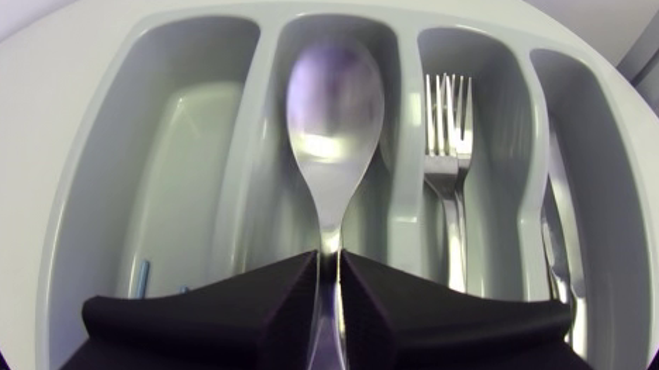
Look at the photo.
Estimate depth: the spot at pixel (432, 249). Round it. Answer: 6 inches
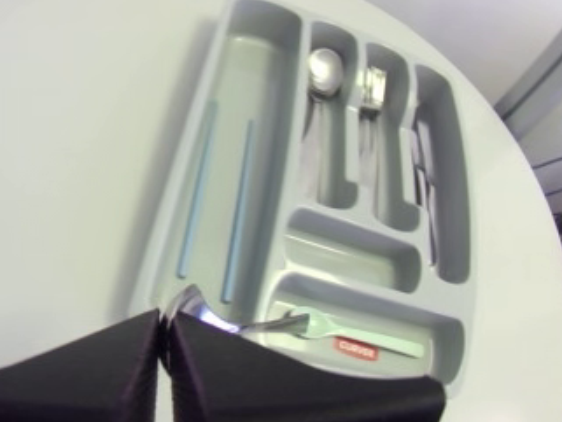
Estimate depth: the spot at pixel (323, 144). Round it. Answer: 16 inches
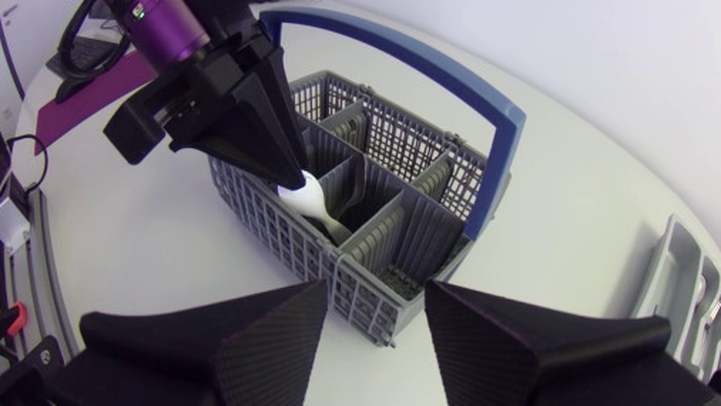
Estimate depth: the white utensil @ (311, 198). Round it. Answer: 9 inches
